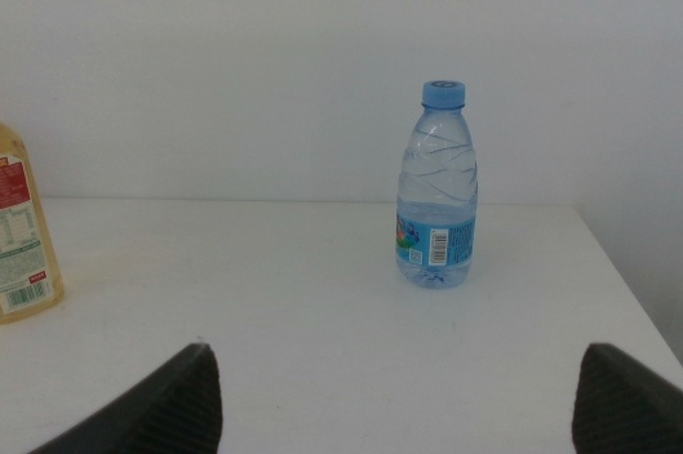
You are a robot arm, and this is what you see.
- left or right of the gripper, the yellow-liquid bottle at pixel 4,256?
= left
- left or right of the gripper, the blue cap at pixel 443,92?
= right
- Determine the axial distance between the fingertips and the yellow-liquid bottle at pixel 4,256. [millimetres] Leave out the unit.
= 283
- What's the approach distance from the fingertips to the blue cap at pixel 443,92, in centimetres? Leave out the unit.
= 33.4
